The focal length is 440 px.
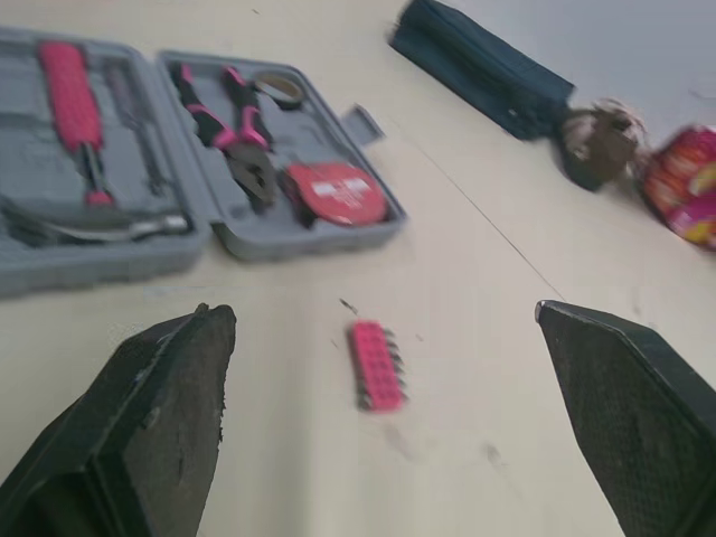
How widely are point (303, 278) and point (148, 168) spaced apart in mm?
107

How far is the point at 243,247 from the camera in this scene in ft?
0.773

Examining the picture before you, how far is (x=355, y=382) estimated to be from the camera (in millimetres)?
222

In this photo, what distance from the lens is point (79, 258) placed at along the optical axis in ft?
0.624

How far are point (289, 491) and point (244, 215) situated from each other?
149 mm

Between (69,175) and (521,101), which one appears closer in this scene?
(69,175)

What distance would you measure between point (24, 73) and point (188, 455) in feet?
1.020

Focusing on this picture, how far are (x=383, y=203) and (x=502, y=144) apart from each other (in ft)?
0.937

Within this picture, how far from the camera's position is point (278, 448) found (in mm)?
187

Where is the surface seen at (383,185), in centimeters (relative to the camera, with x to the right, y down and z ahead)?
(1.5, -6.1, 31.2)

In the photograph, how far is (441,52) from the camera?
0.561 meters

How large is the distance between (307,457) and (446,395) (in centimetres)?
8.5

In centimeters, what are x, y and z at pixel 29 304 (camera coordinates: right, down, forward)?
(-14.3, 1.4, 18.7)

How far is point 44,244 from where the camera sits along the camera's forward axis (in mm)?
197

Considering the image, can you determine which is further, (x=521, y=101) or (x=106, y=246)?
(x=521, y=101)

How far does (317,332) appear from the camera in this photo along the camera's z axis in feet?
0.766

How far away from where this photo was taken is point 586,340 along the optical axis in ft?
0.263

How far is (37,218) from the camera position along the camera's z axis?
0.198 meters

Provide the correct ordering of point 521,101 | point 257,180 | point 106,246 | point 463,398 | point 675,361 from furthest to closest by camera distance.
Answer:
point 521,101 > point 257,180 > point 463,398 > point 106,246 > point 675,361

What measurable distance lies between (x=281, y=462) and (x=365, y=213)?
6.07 inches

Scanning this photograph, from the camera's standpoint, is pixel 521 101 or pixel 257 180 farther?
pixel 521 101

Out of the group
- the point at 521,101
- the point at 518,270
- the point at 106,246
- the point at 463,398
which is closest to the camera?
the point at 106,246

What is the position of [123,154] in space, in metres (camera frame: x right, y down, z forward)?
(-0.134, -0.066, 0.245)
